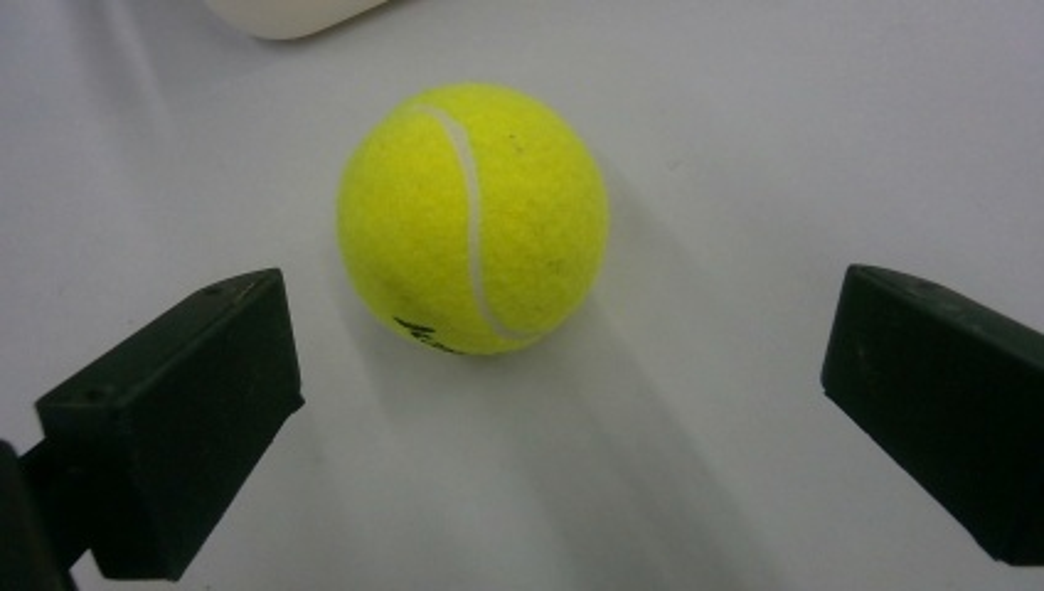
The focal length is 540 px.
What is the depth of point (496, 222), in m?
0.107
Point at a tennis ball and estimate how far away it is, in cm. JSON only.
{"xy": [473, 213], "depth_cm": 10.7}
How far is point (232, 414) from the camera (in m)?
0.074
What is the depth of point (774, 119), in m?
0.194
